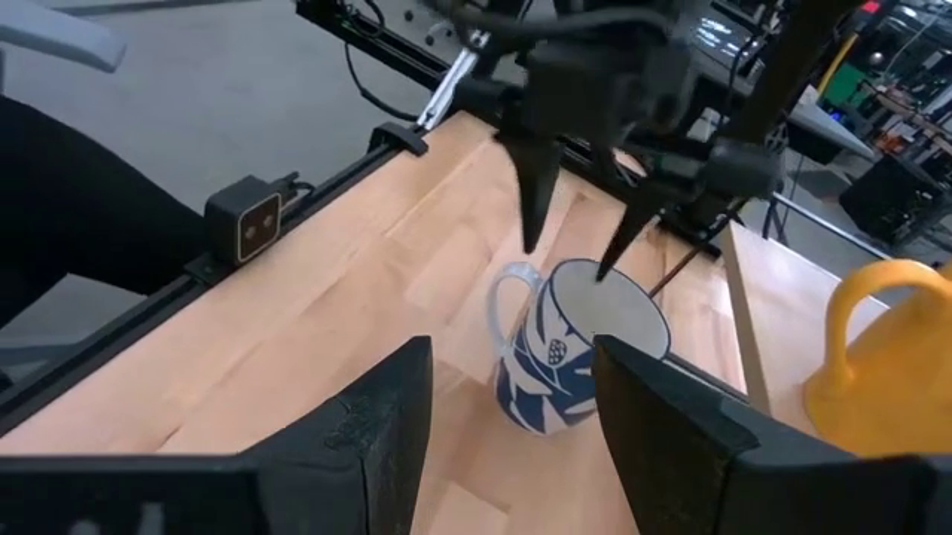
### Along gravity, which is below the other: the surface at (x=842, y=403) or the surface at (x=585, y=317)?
surface at (x=585, y=317)

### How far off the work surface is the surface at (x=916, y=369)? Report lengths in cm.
20.0

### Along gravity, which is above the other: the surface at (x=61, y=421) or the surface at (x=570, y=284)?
surface at (x=570, y=284)

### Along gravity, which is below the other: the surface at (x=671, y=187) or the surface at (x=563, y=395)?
surface at (x=563, y=395)

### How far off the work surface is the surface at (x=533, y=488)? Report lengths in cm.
0.0

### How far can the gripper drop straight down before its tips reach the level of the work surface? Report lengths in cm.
20.2

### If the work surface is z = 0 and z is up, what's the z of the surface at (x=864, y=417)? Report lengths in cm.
17.0

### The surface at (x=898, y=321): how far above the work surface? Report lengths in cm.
20.6

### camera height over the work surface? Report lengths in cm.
27.9

